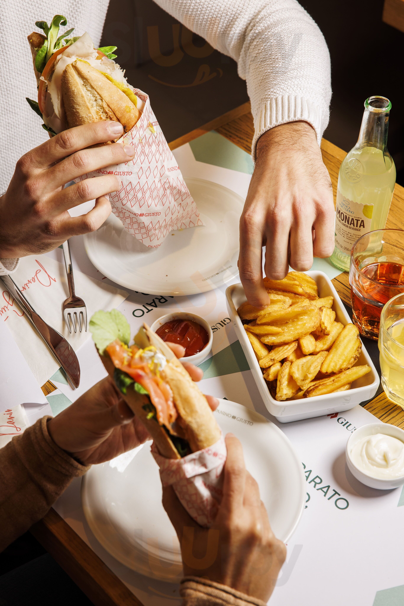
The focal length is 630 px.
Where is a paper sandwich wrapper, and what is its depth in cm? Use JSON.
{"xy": [149, 184], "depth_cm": 74.2}
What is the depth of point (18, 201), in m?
0.68
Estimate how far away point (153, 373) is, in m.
0.50
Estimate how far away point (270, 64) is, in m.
0.84
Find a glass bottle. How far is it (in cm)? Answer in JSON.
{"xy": [364, 182], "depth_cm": 68.4}
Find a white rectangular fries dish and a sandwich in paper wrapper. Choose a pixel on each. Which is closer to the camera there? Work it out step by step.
White rectangular fries dish: at (318, 401), depth ≈ 59.5 cm
Sandwich in paper wrapper: at (117, 100), depth ≈ 67.7 cm
Depths: 59.5 < 67.7
Answer: white rectangular fries dish
